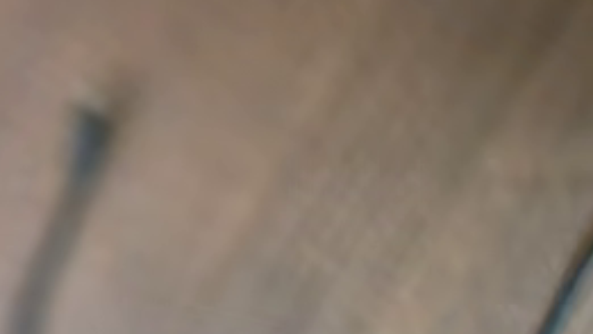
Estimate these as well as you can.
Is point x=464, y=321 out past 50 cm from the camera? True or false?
false
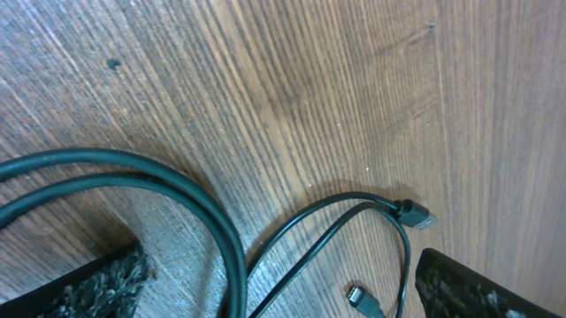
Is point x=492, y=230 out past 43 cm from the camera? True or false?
false
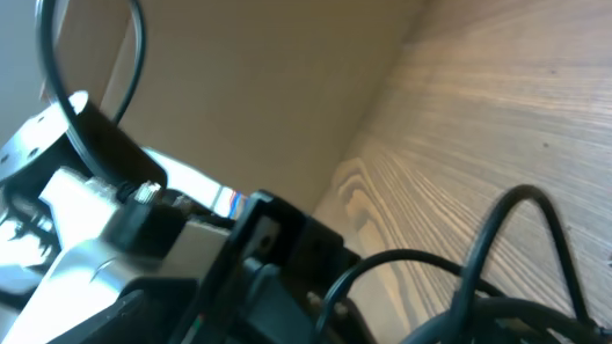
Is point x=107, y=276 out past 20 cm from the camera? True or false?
false
